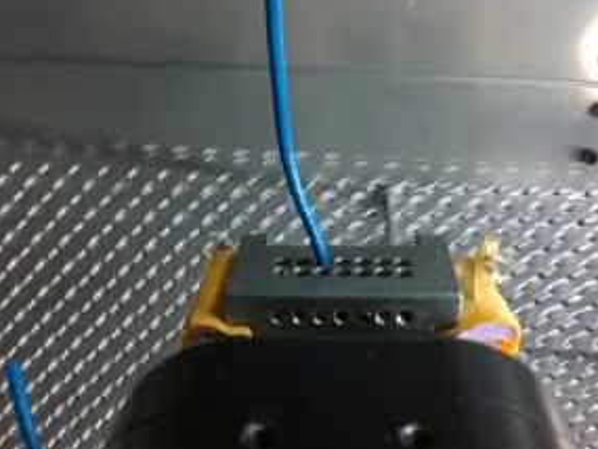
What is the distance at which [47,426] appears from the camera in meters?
0.51

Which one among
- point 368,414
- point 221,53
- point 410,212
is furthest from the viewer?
point 410,212

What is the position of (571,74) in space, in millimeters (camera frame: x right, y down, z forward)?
(171, -94, 386)

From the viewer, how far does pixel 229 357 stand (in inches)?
3.47

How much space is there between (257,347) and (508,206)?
0.37 metres

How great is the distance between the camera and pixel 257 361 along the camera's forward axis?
8.7cm

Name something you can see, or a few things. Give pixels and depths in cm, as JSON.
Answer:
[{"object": "dark grey connector block", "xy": [338, 278], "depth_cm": 12.2}]

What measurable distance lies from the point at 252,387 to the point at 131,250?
389 mm

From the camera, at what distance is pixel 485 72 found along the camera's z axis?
0.39 metres

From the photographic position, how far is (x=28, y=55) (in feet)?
1.39

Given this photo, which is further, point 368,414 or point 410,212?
point 410,212

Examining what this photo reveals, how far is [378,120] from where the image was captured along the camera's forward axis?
415 mm

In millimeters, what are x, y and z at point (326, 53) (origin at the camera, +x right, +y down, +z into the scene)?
(17, -107, 397)

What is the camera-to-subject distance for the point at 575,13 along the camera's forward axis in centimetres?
37.2

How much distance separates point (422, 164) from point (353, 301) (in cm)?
32.1

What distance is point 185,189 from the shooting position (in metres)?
0.44

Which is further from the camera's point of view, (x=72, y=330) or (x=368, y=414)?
(x=72, y=330)

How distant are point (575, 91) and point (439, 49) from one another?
9.1cm
